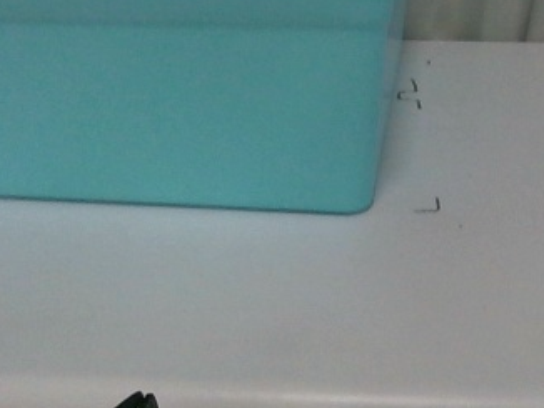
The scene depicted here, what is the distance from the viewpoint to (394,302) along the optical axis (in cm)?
28.2

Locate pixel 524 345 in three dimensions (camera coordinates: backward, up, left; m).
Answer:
(-0.253, -0.056, -0.101)

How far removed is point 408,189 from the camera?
37.3cm

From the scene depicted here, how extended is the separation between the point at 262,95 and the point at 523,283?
0.487 ft

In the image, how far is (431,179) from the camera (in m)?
0.38

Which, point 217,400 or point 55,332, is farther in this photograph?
point 55,332

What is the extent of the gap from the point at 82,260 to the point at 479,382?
0.19 metres

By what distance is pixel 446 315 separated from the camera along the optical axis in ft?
0.89

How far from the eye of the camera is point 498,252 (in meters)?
0.31

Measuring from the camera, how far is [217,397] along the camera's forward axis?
0.24 metres

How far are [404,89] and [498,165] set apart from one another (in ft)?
0.55

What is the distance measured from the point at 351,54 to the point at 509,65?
13.64 inches

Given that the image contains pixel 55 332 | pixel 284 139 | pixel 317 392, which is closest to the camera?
pixel 317 392

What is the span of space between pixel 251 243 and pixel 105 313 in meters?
0.08

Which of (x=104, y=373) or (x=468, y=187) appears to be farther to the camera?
(x=468, y=187)

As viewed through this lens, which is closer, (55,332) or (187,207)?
(55,332)

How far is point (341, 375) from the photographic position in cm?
24.4

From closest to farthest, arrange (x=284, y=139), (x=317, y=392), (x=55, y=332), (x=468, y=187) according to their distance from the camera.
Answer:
(x=317, y=392) < (x=55, y=332) < (x=284, y=139) < (x=468, y=187)

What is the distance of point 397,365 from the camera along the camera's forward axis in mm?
248

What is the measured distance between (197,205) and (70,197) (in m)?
0.07

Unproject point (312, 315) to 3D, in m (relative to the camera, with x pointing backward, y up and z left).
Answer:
(-0.277, -0.047, -0.017)

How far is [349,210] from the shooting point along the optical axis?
347mm

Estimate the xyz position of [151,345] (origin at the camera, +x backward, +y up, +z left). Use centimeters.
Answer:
(-26.8, -5.6, 4.7)
